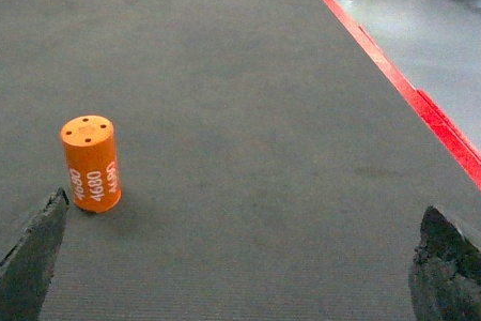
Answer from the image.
Give me the longest visible dimension of the orange cap. I'd put the orange cap at 8.9 cm.
To pick up the orange cap, how wide is it across? My estimate is 4.2 cm.
Give me the range from the camera to the orange cap. Close to 36.2 cm.
